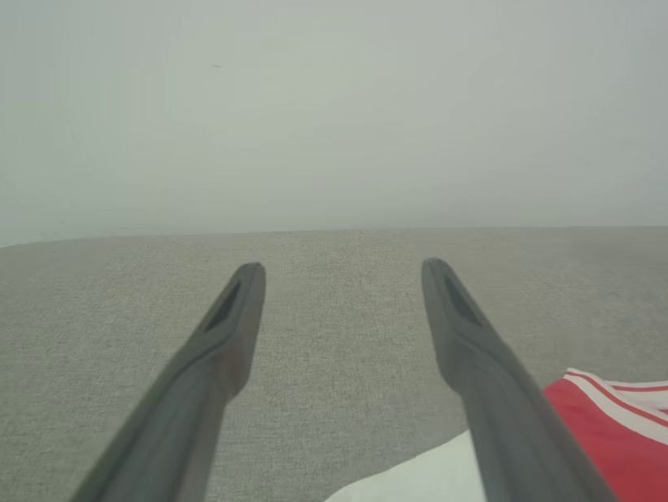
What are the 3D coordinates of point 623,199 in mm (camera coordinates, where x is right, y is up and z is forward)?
(518, 91, 661)

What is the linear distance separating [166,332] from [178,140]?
0.356m

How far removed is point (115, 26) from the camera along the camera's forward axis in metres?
0.500

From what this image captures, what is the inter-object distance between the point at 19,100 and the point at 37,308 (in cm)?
35.8

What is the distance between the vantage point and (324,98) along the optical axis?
0.554 meters

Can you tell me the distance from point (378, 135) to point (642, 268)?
37.6 centimetres

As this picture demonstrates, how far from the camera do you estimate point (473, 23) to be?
0.513 m

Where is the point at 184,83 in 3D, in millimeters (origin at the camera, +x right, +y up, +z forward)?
(-201, 226, 538)

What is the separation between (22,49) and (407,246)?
21.53 inches

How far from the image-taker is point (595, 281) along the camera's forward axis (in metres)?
0.364

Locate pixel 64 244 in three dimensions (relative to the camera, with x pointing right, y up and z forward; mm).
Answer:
(-304, 8, 461)

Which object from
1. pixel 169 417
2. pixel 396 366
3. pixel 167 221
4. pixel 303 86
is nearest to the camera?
pixel 169 417

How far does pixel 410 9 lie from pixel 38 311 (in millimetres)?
533

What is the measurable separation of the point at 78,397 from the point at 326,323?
0.567 feet

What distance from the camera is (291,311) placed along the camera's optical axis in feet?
1.086

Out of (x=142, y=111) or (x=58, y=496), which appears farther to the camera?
(x=142, y=111)

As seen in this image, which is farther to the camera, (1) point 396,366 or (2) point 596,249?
(2) point 596,249

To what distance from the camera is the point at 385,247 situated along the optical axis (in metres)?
0.427

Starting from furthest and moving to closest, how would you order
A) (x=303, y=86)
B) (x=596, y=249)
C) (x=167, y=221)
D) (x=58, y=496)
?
(x=167, y=221)
(x=303, y=86)
(x=596, y=249)
(x=58, y=496)

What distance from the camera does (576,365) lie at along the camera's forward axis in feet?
0.901

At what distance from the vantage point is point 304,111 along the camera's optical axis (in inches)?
22.15

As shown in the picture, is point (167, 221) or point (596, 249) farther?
point (167, 221)

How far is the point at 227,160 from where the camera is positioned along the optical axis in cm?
59.3
